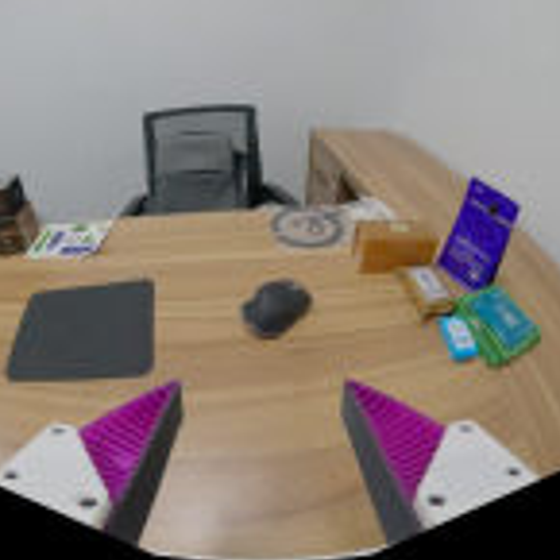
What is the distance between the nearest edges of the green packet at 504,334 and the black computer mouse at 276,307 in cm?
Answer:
23.1
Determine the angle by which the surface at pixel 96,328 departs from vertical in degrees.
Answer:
89
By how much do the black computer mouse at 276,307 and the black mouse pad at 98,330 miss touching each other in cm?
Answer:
13.9
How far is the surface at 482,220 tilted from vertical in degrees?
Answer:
10
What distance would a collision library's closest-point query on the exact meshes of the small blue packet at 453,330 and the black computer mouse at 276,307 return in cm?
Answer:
21.6
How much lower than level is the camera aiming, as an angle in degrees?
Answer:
40
